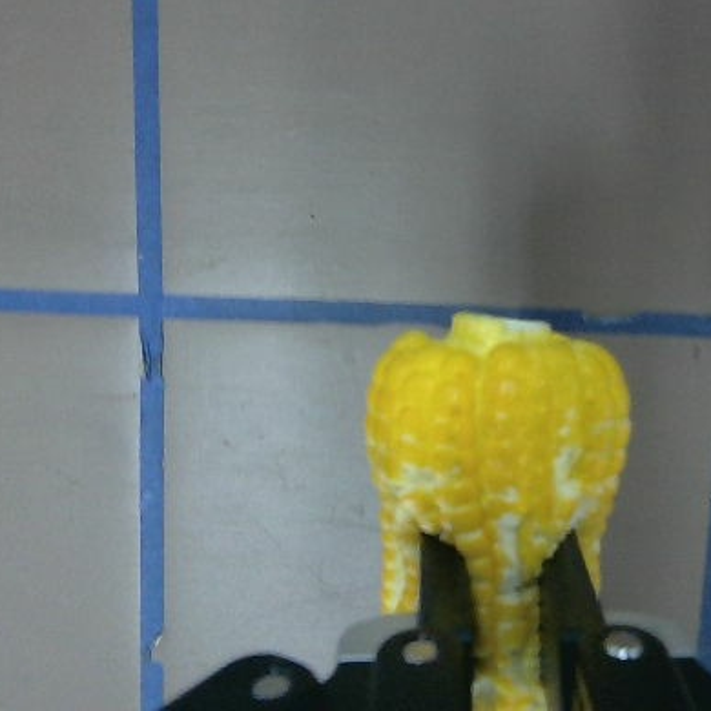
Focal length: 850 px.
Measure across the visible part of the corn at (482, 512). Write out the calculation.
Actual span ≈ 4.0 cm
Edges: (382, 499), (604, 529)
Span in the image = √((604 - 382)² + (529 - 499)²) = 224 px
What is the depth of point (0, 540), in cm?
36.1
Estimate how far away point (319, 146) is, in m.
0.335
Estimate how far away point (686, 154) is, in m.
0.332
